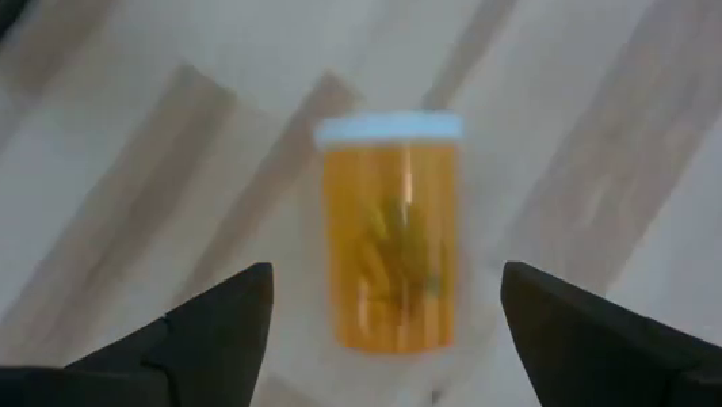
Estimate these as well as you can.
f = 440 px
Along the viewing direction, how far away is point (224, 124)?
0.154 m.

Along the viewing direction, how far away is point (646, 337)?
0.067 m.

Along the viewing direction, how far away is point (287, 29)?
0.157 m.

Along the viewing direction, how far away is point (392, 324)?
0.130 m.

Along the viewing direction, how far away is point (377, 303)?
0.129 m.

